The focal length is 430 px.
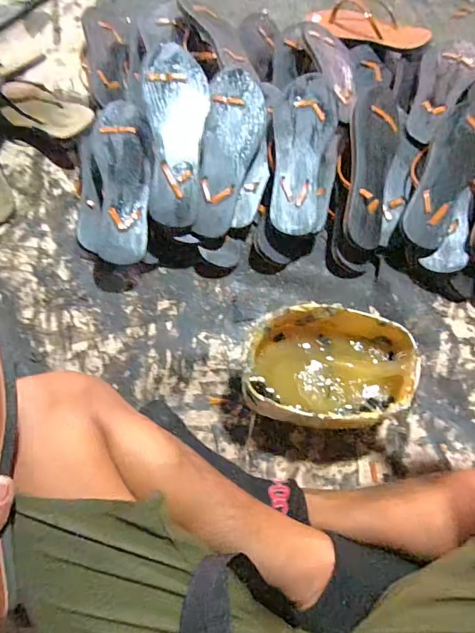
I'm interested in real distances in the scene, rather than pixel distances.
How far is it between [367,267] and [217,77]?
1.114 feet

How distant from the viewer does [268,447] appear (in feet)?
1.854

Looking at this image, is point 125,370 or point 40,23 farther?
point 40,23

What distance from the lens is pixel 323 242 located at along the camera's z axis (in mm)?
636

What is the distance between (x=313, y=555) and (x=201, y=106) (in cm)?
56.8

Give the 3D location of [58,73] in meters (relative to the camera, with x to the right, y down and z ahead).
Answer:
(-0.315, -0.428, 0.751)

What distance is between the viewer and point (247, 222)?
0.619m

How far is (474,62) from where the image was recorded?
0.688 meters

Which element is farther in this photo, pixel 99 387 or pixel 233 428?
pixel 233 428

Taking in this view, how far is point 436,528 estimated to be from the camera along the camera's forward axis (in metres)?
0.428

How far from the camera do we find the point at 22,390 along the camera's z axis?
0.361 m

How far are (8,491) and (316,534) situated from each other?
0.987 feet

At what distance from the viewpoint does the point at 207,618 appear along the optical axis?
1.192 feet

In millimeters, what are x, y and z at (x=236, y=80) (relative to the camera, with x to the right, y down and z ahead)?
(-1, -328, 592)

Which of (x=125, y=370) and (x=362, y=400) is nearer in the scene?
(x=362, y=400)

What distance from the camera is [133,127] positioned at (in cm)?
61.5

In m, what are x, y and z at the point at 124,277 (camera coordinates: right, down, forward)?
(-0.168, -0.058, 0.631)

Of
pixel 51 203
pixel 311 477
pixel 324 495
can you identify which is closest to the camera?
pixel 324 495

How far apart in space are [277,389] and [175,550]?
22.5 cm

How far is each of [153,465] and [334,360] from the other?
0.852ft

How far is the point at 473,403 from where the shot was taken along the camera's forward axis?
0.571 metres

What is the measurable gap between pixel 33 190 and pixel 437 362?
665 mm

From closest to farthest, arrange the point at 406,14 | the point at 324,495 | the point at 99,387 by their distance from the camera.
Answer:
1. the point at 99,387
2. the point at 324,495
3. the point at 406,14
